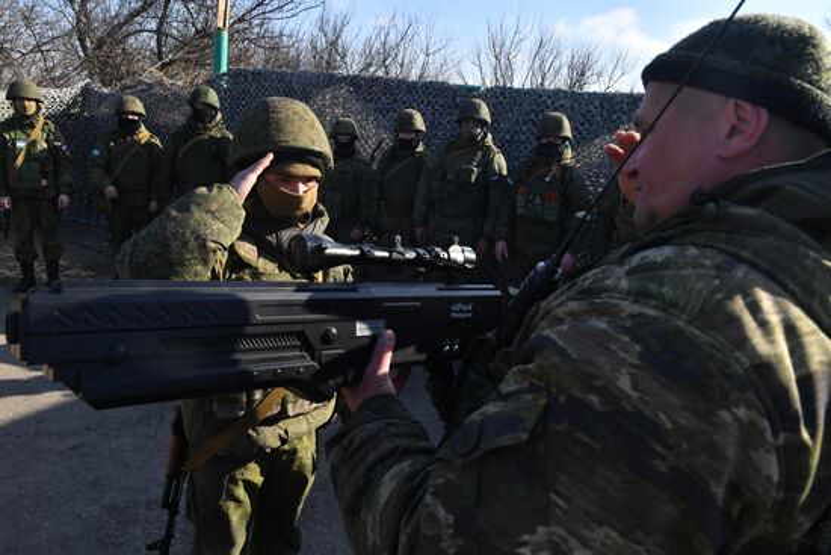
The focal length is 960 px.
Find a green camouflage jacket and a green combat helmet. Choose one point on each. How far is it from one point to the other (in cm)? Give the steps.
Green camouflage jacket: at (225, 254), depth ≈ 245.0 cm
Green combat helmet: at (278, 132), depth ≈ 259.3 cm
Difference across the image ≈ 35.2 cm
Depth difference = 259.3 − 245.0 = 14.3 cm
Distance = √(difference across the image² + depth difference²) = √(35.2² + 14.3²) = 38.0 cm
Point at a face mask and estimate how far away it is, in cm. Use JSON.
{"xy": [287, 201], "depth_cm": 260.7}
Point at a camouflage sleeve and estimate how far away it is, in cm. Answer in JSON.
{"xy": [185, 238], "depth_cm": 235.9}
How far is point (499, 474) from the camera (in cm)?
148.8
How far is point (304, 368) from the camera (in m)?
1.963
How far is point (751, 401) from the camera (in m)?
1.421
